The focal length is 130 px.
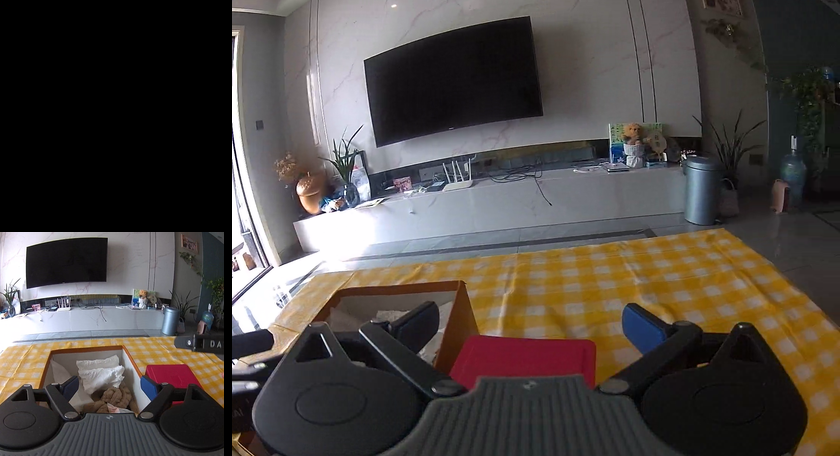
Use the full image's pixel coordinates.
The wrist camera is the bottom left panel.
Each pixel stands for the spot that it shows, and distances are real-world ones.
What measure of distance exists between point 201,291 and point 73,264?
2322 millimetres

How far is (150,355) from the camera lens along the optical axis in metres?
0.530

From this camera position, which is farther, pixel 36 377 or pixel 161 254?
pixel 161 254

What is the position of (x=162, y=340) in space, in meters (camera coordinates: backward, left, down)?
(-0.661, -0.274, -0.019)

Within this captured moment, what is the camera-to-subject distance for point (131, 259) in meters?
1.571

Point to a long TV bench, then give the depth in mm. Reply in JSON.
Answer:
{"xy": [83, 317], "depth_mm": 1649}

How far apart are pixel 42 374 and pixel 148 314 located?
1740 millimetres

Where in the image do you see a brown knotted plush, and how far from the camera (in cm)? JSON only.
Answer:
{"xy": [117, 395], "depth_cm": 26.2}

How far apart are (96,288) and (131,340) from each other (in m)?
1.361

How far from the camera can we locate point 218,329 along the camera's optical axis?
82.89 inches

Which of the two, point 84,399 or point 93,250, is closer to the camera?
point 84,399

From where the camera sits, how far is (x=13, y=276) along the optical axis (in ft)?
4.378

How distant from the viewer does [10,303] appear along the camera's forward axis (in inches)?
54.54

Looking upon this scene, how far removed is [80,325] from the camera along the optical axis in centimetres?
168.7

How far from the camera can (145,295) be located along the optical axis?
1.769 meters

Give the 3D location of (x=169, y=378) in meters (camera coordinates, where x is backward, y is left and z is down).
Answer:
(-0.247, -0.123, 0.072)

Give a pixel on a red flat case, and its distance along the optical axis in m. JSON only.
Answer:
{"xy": [172, 375], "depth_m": 0.256}

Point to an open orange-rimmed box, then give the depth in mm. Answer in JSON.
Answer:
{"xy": [90, 349], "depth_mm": 344}

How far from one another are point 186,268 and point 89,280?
1.697m

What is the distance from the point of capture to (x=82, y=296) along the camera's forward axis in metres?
1.747

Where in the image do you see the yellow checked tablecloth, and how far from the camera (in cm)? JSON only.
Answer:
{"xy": [160, 345], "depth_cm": 60.9}

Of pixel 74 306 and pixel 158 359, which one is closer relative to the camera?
pixel 158 359

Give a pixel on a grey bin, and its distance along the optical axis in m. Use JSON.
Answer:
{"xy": [169, 320], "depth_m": 1.651}
